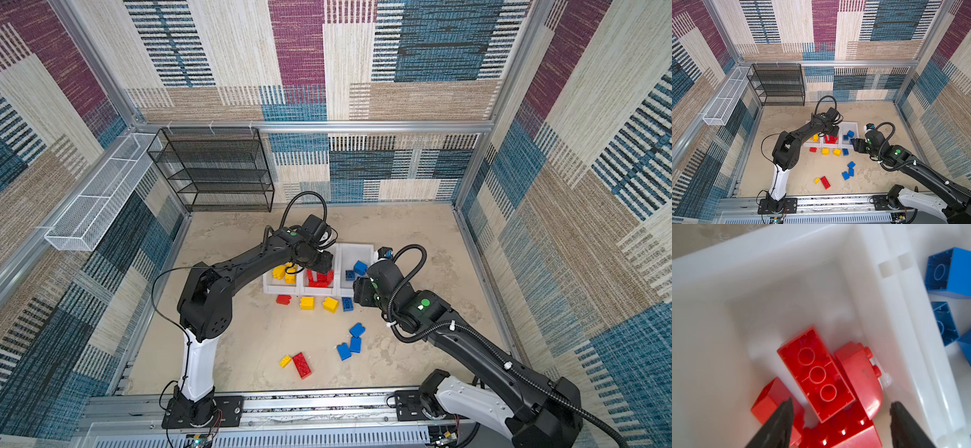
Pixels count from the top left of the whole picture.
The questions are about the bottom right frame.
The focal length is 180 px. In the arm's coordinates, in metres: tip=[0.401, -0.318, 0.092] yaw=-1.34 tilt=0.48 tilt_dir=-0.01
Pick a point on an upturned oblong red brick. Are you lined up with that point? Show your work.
Upturned oblong red brick: at (816, 374)
Going straight down, the gripper lands at: (838, 381)
Offset right in the image ≈ -0.016 m
Offset up in the image ≈ 0.006 m
Image right, in the arm's axes = (cos(yaw), sin(yaw)) = (cos(-1.34), sin(-1.34)) = (0.229, -0.973)
Image up, in the arm's axes = (-sin(yaw), cos(yaw)) = (0.973, 0.229)
Move = offset right × image right + offset up × image up = -0.016 × (0.229, -0.973) + 0.006 × (0.973, 0.229) = (0.002, 0.017) m
Target = tip + move = (0.401, -0.318) + (0.002, 0.017) = (0.403, -0.301) m
Length of the move = √(0.002² + 0.017²) = 0.017 m
Lined up (within 0.02 m)? 0.017 < 0.02, so yes
